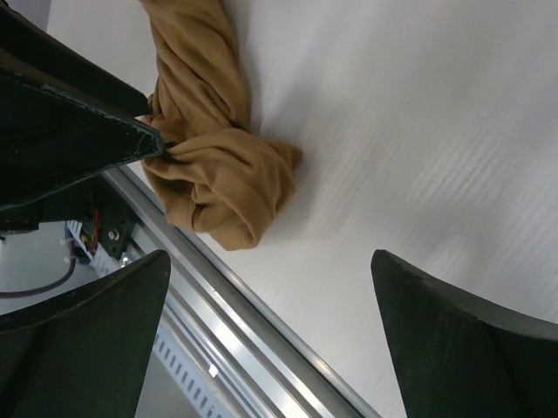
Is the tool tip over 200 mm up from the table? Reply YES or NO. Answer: NO
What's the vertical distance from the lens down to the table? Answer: approximately 224 mm
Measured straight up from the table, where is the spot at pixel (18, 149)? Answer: approximately 169 mm
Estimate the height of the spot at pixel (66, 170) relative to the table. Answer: approximately 150 mm
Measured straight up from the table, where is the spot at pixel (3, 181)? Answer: approximately 172 mm
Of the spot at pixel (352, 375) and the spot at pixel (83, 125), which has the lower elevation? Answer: the spot at pixel (352, 375)
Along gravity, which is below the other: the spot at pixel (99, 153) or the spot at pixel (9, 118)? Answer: the spot at pixel (99, 153)
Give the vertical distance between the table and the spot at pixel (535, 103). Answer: approximately 0 mm
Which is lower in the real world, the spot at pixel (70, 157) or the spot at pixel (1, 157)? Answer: the spot at pixel (70, 157)
